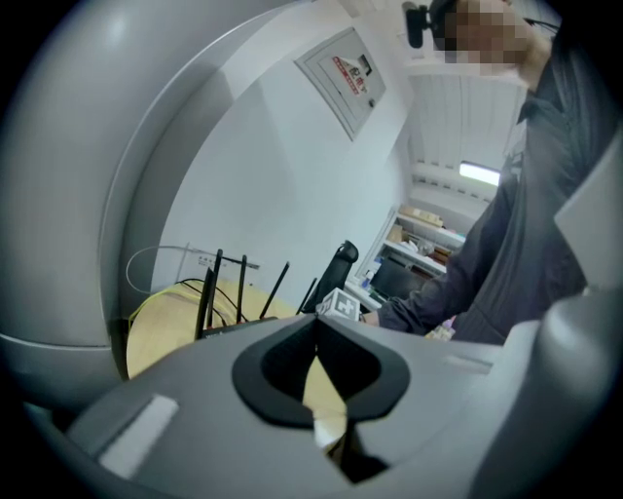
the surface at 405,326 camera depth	263 mm.
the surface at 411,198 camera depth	2061 mm.
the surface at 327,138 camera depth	559 mm.
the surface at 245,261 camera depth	274 mm.
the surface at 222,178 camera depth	399 mm.
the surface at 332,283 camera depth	1216 mm.
